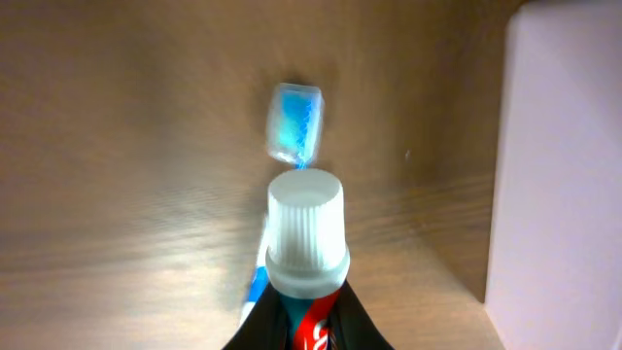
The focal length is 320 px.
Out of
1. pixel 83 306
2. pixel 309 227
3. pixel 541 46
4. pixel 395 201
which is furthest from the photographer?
pixel 83 306

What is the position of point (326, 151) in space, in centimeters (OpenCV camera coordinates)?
(0.7, -1.3, 16.7)

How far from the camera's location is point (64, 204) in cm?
19.5

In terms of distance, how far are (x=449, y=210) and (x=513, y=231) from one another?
0.136 feet

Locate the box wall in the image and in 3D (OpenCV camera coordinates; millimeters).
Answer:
(564, 185), at (135, 5, 167)

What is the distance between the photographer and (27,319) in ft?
0.831

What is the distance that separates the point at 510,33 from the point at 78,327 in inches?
13.90

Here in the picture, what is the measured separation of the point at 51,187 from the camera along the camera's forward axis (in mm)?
190

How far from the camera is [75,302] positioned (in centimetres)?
24.0

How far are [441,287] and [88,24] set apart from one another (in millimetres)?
246

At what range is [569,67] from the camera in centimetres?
14.0

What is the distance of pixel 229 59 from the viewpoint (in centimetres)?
14.8

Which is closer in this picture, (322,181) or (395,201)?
(322,181)

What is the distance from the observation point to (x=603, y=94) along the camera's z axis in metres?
0.144

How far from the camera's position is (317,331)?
7.5cm

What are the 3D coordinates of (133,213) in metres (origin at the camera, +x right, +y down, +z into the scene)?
(-0.111, 0.023, 0.195)

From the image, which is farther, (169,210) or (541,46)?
(169,210)

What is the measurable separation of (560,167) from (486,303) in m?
0.105
